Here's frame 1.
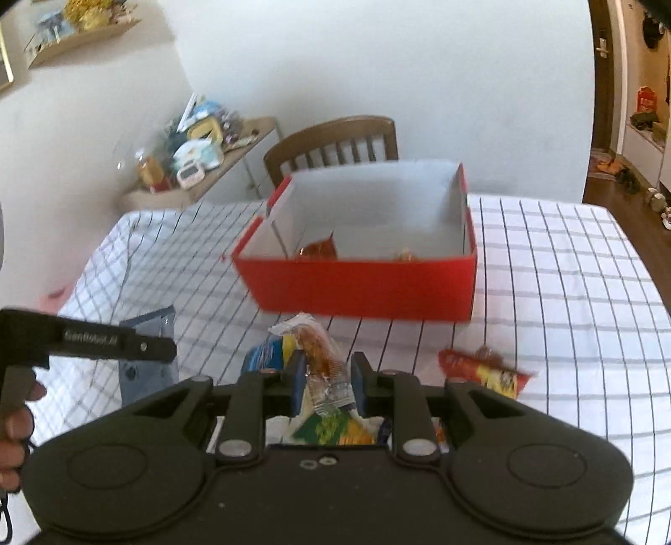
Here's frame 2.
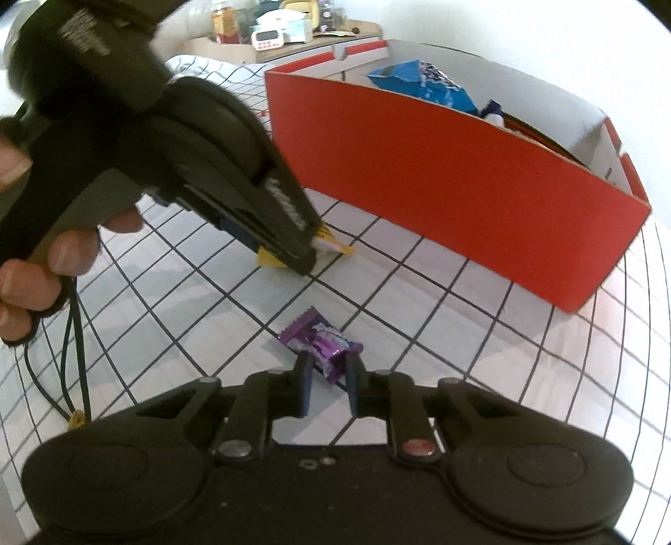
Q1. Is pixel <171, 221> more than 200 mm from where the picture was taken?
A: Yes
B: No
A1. A: Yes

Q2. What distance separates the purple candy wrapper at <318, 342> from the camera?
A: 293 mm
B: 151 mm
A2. B: 151 mm

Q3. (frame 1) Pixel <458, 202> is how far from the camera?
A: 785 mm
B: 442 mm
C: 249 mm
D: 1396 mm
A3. B: 442 mm

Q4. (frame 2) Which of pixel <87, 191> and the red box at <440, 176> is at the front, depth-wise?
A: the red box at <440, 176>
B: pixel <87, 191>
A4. B: pixel <87, 191>

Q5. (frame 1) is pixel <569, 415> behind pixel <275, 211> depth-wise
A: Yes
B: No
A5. B: No

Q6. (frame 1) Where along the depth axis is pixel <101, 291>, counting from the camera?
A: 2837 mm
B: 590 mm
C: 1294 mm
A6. B: 590 mm

